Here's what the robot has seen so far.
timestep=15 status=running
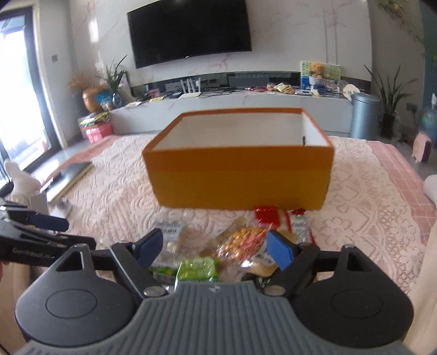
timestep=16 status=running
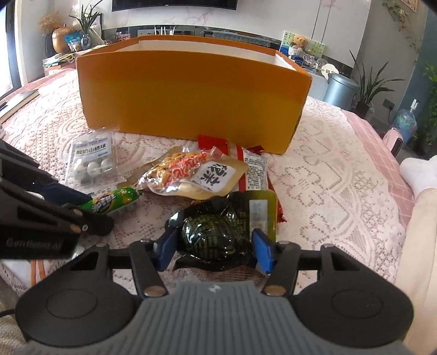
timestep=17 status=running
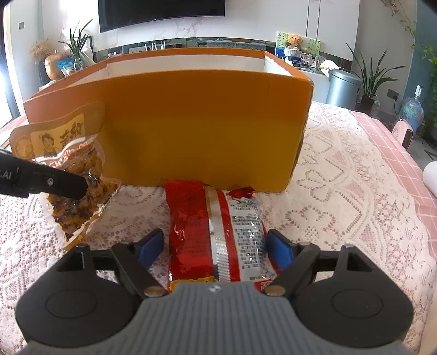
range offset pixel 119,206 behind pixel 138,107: 4 cm
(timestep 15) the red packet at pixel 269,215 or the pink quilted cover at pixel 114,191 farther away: the pink quilted cover
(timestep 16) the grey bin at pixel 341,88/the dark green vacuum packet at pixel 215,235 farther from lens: the grey bin
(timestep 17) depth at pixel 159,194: 20 cm
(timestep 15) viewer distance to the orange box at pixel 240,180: 30 cm
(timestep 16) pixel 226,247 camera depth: 12 cm
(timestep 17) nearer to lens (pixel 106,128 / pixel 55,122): pixel 55,122
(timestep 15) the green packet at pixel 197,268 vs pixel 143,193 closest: the green packet at pixel 197,268
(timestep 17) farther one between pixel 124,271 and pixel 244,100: pixel 244,100
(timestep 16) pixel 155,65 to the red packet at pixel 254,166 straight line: 15 cm
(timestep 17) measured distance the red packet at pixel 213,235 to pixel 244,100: 10 cm
